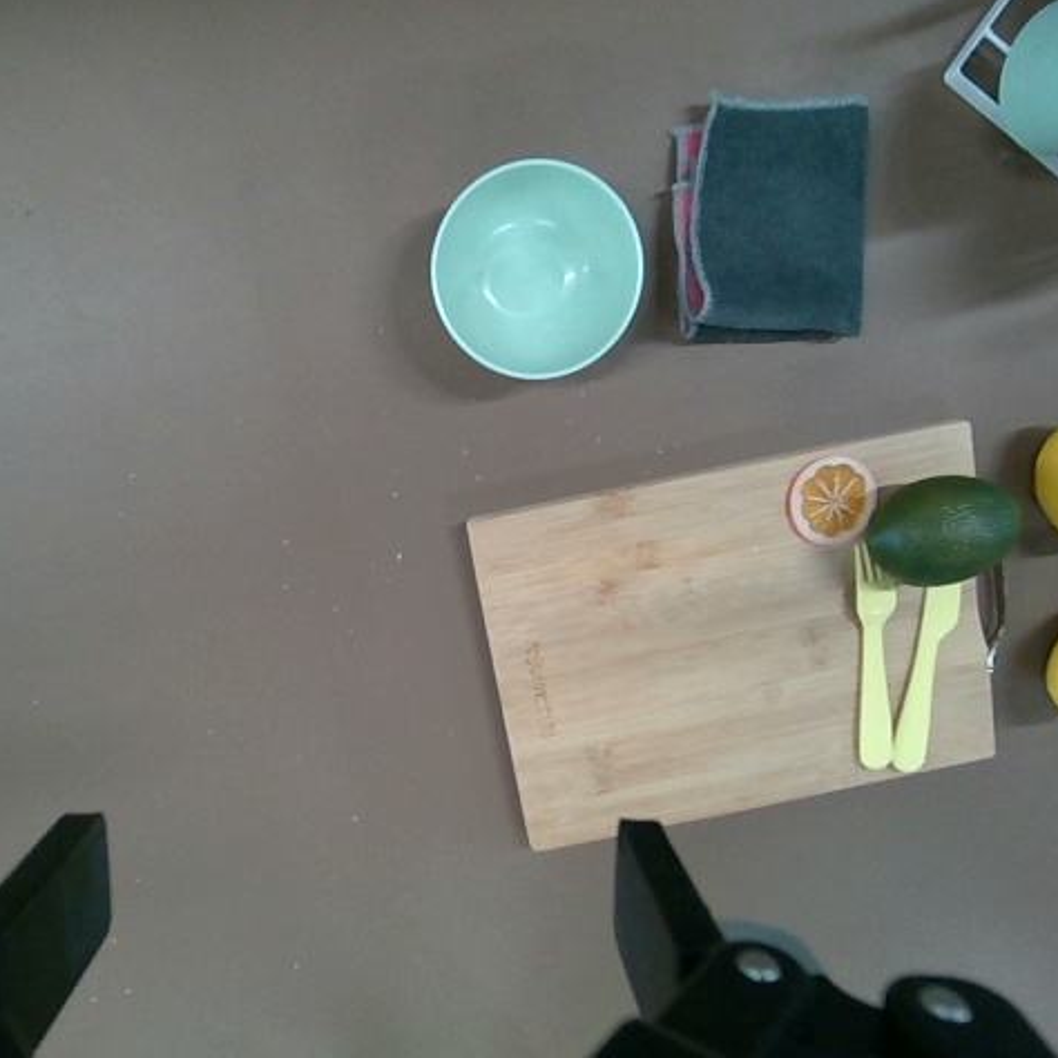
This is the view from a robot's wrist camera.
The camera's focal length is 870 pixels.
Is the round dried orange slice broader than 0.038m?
yes
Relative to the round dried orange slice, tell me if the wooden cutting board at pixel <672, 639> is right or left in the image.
left
